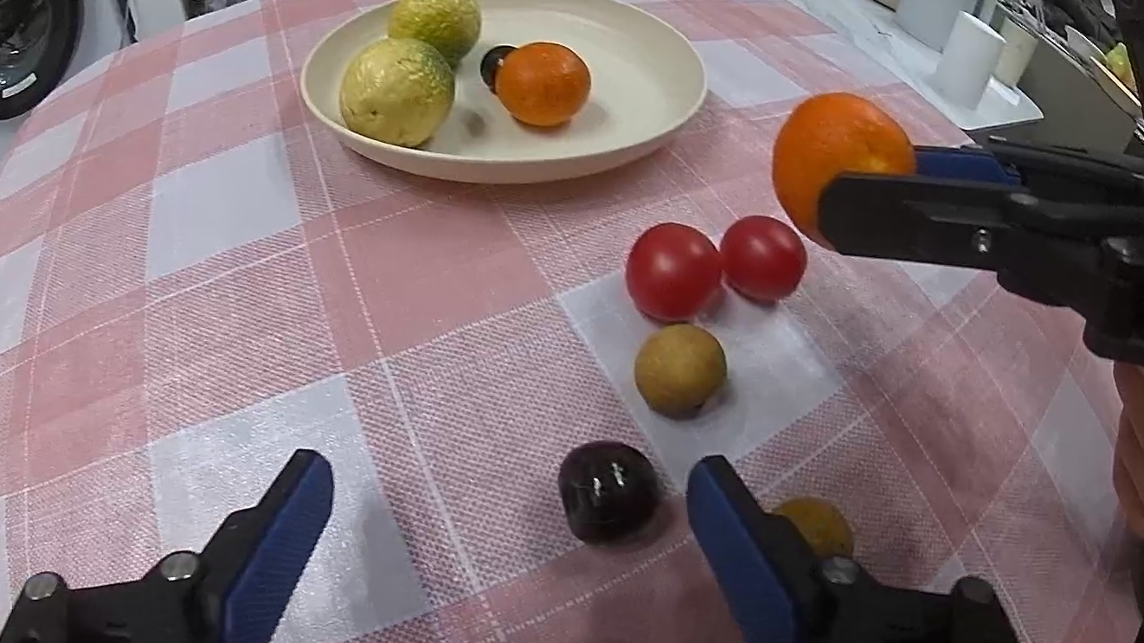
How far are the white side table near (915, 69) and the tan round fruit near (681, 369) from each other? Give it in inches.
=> 32.3 in
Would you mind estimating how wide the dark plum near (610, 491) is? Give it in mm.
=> 25 mm
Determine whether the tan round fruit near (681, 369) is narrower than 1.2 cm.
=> No
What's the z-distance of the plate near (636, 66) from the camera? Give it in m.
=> 0.273 m
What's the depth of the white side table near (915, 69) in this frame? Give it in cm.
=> 57.3 cm
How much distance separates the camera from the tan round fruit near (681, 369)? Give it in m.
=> 0.143 m
